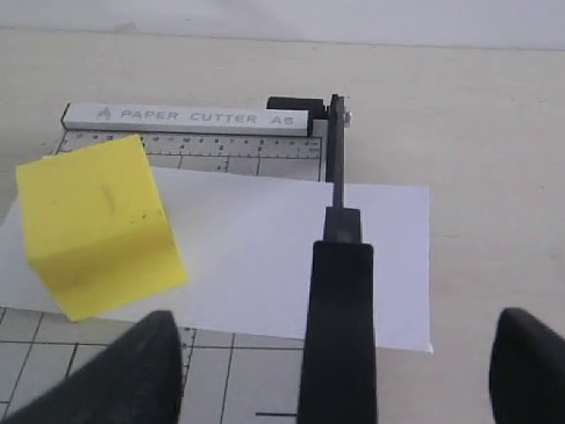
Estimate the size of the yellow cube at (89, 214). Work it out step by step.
Actual size ≈ 8.2 cm
Endpoints: (68, 154), (121, 305)
Size in the image = √((121 - 68)² + (305 - 154)²) = 160 px
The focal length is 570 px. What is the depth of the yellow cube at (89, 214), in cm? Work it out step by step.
Distance from the camera = focal length · actual size / size in the image = 570 · 8.2 / 160 = 29.2 cm
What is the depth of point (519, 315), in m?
0.112
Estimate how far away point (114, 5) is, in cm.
49.9
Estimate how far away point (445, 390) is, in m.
0.315
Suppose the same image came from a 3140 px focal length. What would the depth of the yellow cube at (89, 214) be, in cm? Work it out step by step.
Distance from the camera = focal length · actual size / size in the image = 3140 · 8.2 / 160 = 160.9 cm
